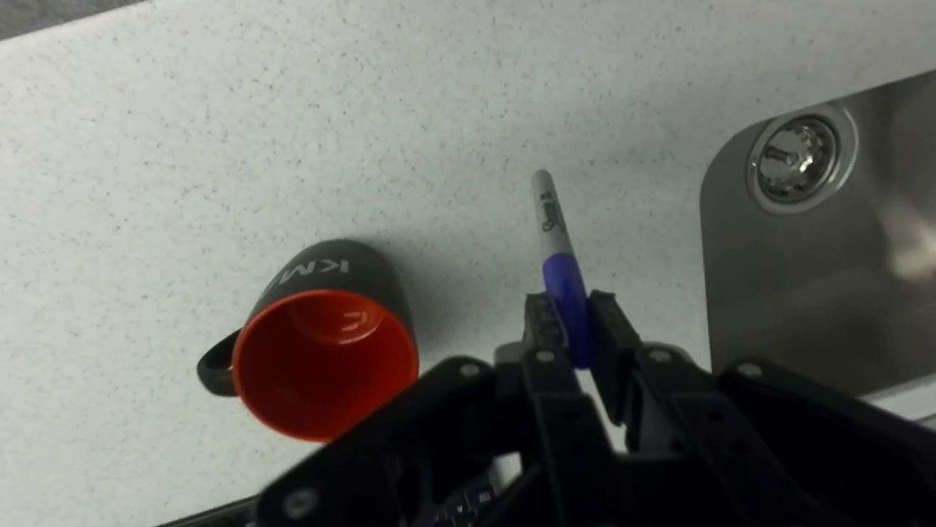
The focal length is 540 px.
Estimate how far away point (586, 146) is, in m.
0.33
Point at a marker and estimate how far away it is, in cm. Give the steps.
Position in the image: (564, 280)
Edges: (543, 274), (578, 264)
Size in the image = √((578 - 543)² + (274 - 264)²) = 36 px
Actual size ≈ 1.2 cm
Distance = focal length × actual size / size in the image = 540 × 1.2 / 36 = 18.0 cm
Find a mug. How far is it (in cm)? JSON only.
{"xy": [316, 361], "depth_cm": 32.7}
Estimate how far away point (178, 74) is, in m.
0.28
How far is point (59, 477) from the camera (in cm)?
37.0
